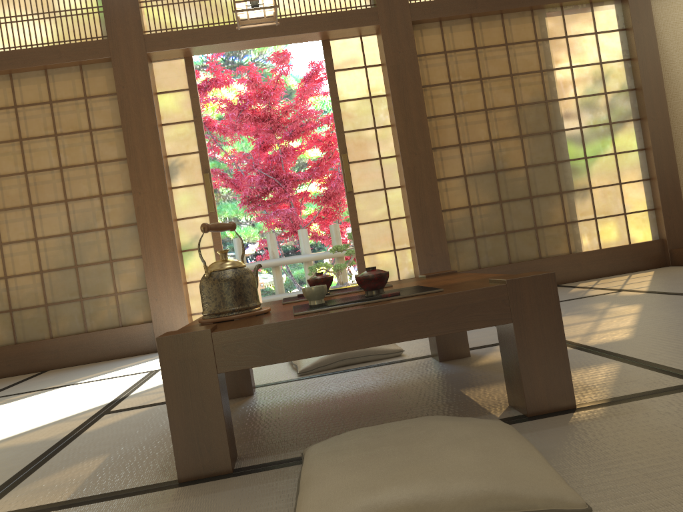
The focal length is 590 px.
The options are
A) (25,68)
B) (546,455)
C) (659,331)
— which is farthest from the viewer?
(25,68)

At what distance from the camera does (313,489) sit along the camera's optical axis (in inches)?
41.1

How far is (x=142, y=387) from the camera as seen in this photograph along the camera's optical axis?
2.87m

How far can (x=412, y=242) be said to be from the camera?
465 centimetres

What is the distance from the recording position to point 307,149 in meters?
8.89

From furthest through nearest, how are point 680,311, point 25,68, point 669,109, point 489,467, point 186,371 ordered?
point 669,109 → point 25,68 → point 680,311 → point 186,371 → point 489,467

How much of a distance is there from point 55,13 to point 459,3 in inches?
122

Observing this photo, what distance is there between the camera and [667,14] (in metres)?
4.88

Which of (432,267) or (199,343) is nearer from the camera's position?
(199,343)

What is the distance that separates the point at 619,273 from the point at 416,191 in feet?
5.88

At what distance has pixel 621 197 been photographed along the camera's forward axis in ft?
15.8

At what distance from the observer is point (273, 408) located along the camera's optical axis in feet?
6.61

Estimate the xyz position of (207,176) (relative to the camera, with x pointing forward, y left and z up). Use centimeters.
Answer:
(459, 104, 62)

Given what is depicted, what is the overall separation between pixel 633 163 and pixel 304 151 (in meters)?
5.20

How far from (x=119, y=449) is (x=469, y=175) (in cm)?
359

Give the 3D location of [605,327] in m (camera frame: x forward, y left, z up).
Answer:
(2.53, -1.13, -0.31)

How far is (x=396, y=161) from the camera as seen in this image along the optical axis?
477 centimetres

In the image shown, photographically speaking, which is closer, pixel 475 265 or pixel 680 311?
pixel 680 311

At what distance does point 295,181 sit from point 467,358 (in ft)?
18.3

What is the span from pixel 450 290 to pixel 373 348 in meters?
1.11

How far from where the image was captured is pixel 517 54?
15.7ft

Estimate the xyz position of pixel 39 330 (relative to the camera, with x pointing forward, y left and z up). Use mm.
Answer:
(4404, 2252, -554)

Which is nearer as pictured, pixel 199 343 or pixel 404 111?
pixel 199 343
